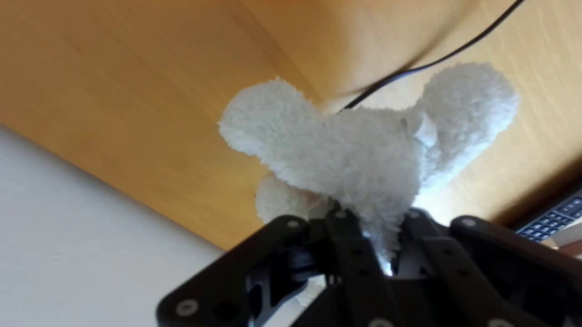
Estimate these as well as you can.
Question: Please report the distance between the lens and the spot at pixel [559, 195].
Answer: 36.7 cm

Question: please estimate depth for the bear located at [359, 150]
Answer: 13.4 cm

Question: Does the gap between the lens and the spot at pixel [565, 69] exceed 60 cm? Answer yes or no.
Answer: No

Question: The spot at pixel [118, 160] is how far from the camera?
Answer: 30.8 cm

